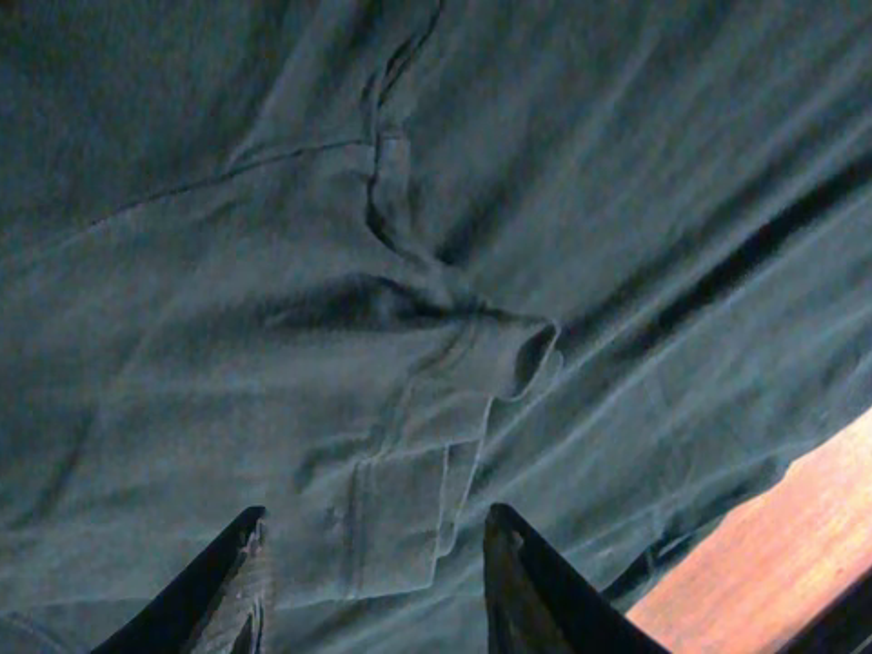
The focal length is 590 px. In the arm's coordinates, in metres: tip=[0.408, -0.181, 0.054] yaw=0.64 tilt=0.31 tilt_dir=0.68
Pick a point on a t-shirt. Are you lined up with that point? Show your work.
T-shirt: at (164, 273)
Spot straight below the gripper: (307, 365)
Gap right in the picture ≈ -0.030 m
Gap up in the picture ≈ 0.028 m
Picture right, in the arm's axes = (cos(yaw), sin(yaw)) = (cos(0.64), sin(0.64)) = (0.802, 0.597)
Picture up, in the arm's axes = (-sin(yaw), cos(yaw)) = (-0.597, 0.802)
Move = gap right × picture right + gap up × picture up = -0.030 × (0.802, 0.597) + 0.028 × (-0.597, 0.802) = (-0.041, 0.005) m
New position = tip + move = (0.408, -0.181) + (-0.041, 0.005) = (0.367, -0.176) m
Length of the move = √((-0.041)² + 0.005²) = 0.041 m
Lined up (within 0.02 m)? 0.041 ≥ 0.02, so no
